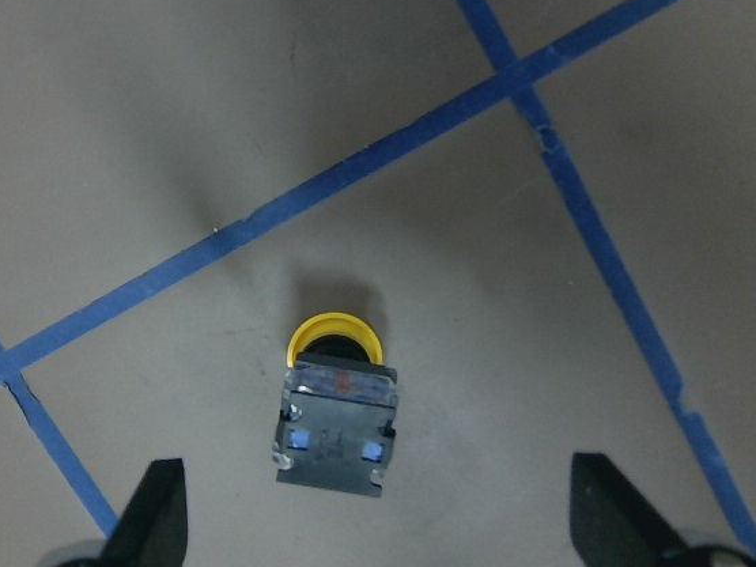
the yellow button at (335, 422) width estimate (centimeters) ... 4
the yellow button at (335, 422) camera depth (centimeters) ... 20
